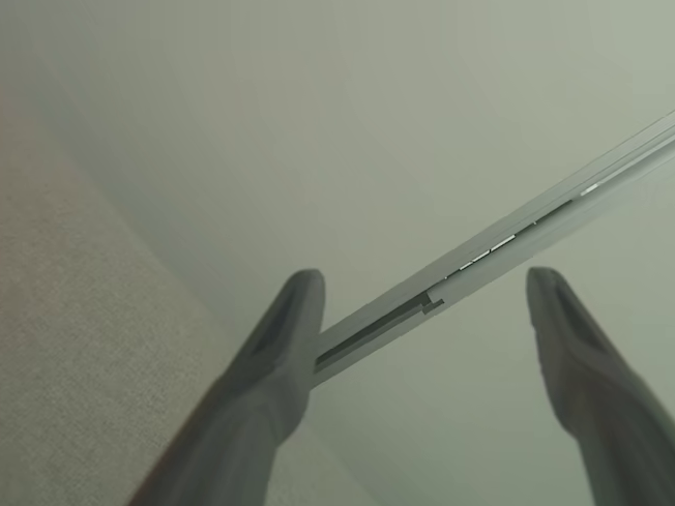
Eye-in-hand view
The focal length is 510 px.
Query: Report the depth value at the spot at pixel (611, 57). A rough figure will do.
Result: approximately 24 in
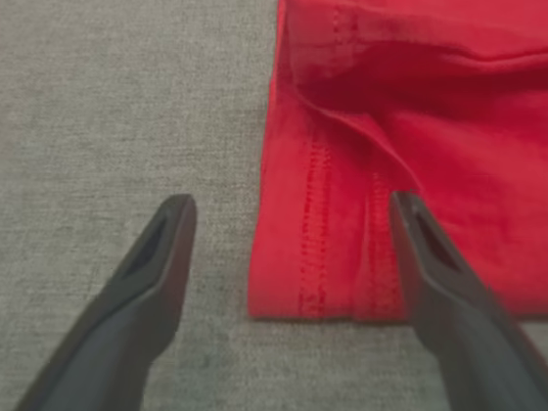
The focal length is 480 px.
Query: Report the depth value at the spot at pixel (33, 222). A rough figure will do.
Result: approximately 5 in
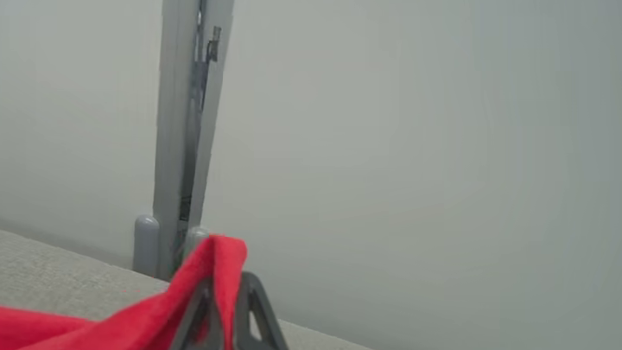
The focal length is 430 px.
Query: Report the depth value at the spot at pixel (598, 315). A rough figure will do.
Result: approximately 21 in
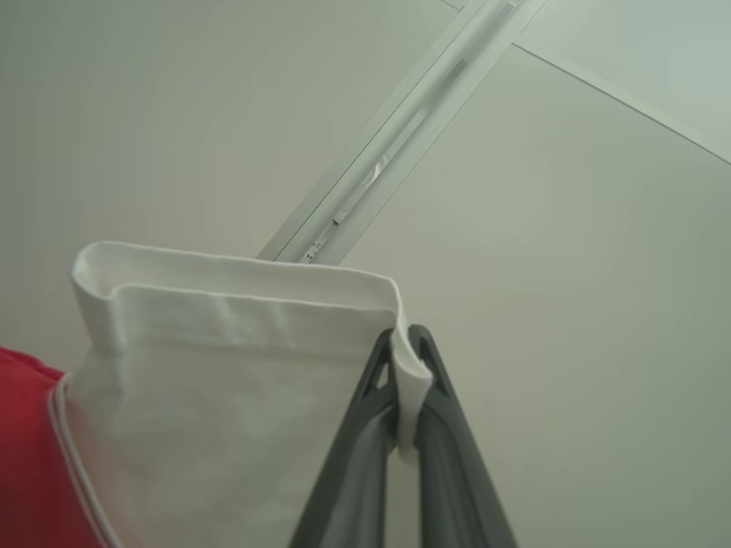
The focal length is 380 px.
Query: Report the depth value at the spot at pixel (722, 308). A rough figure will do.
Result: approximately 14 in
